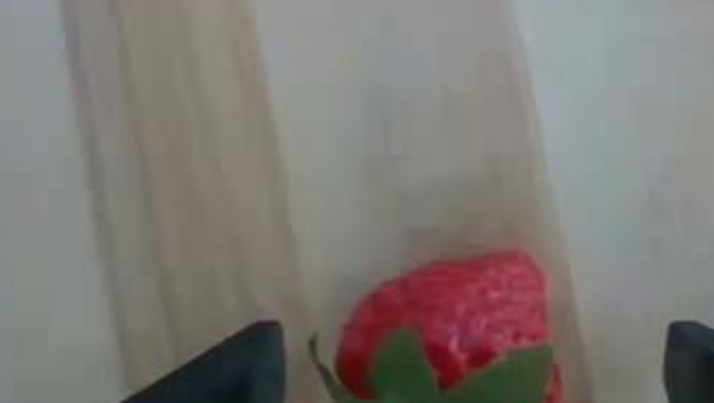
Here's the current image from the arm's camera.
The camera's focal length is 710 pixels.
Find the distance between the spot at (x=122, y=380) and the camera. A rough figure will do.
Depth: 12 centimetres.
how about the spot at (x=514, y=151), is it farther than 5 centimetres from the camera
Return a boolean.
true
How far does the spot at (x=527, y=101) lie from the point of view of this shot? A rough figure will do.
Around 12 centimetres.
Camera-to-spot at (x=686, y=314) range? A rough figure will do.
I'd estimate 11 centimetres.
